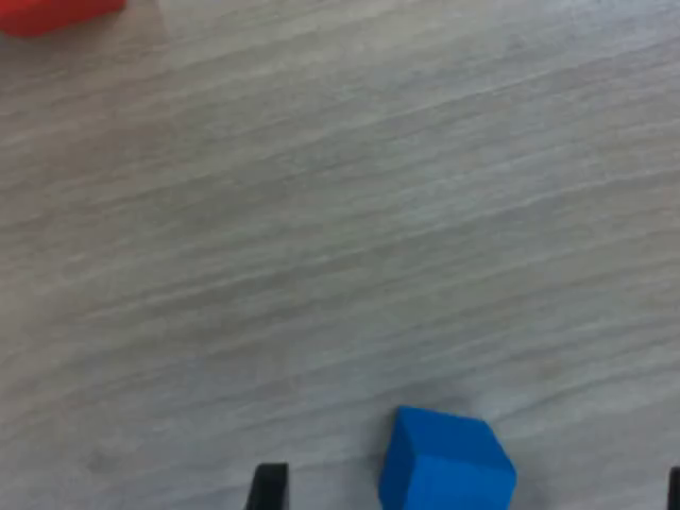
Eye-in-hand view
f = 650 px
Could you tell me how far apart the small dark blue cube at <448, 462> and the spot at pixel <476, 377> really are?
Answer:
3.0 centimetres
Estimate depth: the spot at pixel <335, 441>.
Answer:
17.7 centimetres
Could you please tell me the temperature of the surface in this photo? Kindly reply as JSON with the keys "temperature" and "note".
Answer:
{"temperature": null, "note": "I can't tell the temperature from a photo."}
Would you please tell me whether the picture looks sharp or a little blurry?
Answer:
A little blurry.
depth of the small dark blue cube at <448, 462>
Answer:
15.3 centimetres
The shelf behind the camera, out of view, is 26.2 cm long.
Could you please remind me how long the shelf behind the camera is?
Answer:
26.2 cm
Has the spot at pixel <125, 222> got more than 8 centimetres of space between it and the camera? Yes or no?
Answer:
yes
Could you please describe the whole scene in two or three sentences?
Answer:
A blue block sits near the bottom of the view on a greyish surface with a wood-grain pattern, and part of a red block shows in the top left corner. Two dark tips, probably the gripper's fingers, poke in at the bottom edge and the lower right. The rest of the surface is empty.
